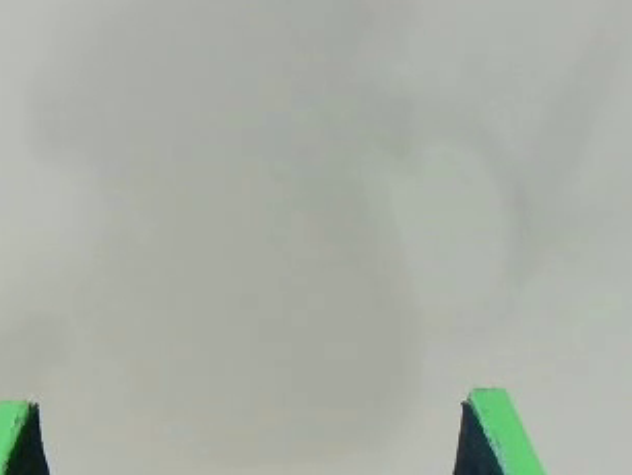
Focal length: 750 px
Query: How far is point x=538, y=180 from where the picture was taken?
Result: The depth is 12 in.
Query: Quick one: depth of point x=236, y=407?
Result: Approximately 13 in.
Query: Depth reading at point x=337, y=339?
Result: Maybe 12 in.
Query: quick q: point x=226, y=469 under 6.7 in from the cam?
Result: Nope
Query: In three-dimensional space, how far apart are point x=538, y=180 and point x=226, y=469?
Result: They're about 7 in apart.
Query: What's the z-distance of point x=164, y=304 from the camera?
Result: That's 12 in.
